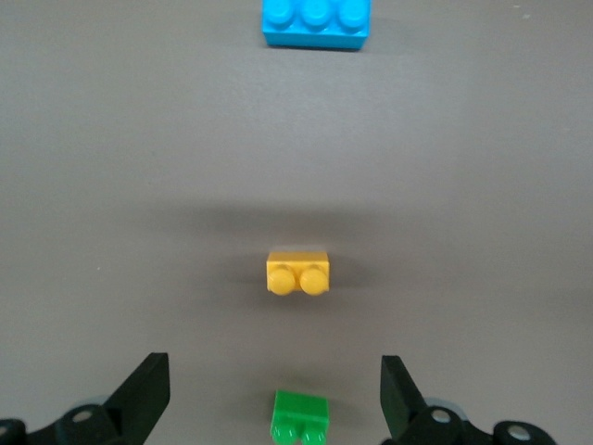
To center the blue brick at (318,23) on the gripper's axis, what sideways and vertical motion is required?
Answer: Right by 2.6 cm and up by 22.1 cm.
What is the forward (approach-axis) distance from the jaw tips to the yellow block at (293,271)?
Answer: About 19.3 cm.
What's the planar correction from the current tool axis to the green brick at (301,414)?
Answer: Right by 1.2 cm and down by 16.7 cm.
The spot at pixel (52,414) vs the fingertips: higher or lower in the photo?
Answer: Lower.
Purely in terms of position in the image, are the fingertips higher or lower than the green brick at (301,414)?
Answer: Higher.
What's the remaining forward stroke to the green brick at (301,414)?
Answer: About 21.8 cm.
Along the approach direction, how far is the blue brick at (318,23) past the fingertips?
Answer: About 15.7 cm.
